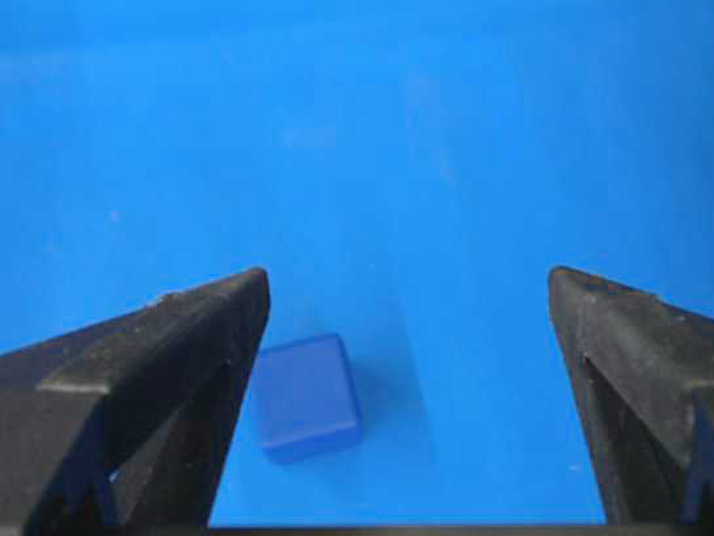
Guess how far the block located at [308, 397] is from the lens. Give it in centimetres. 33.3
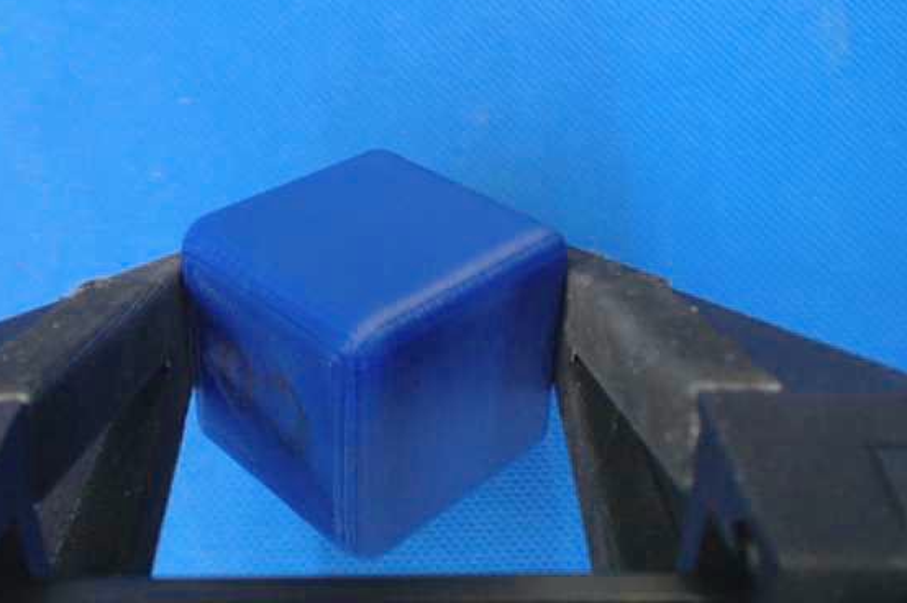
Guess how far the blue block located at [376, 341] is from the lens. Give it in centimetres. 12.4
